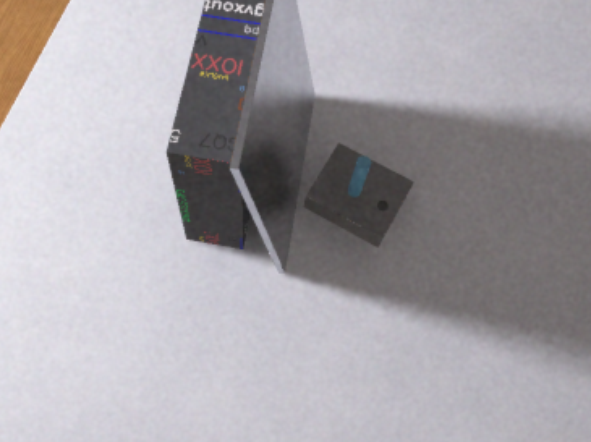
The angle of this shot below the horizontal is 69°.
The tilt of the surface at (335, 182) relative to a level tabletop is 0°.
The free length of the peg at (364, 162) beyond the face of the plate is 5.2 cm.
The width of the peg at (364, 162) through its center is 1.0 cm.
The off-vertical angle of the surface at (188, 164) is 1°.
